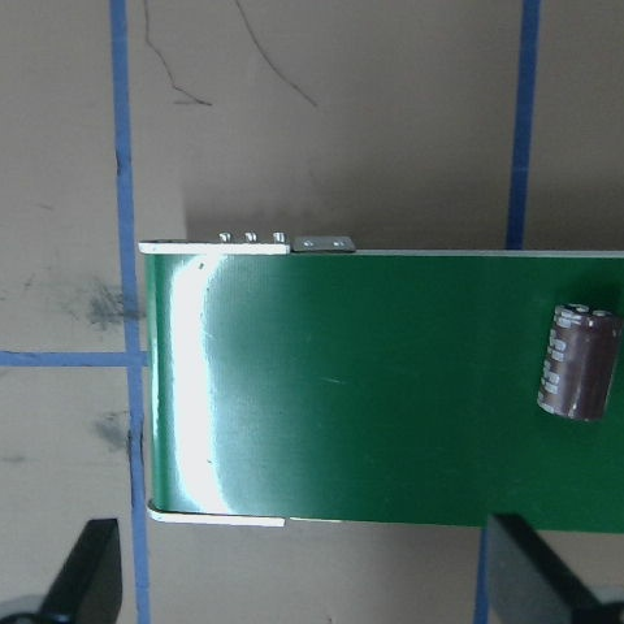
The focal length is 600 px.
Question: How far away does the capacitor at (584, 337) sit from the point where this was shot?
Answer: 292 millimetres

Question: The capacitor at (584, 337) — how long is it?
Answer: 55 millimetres

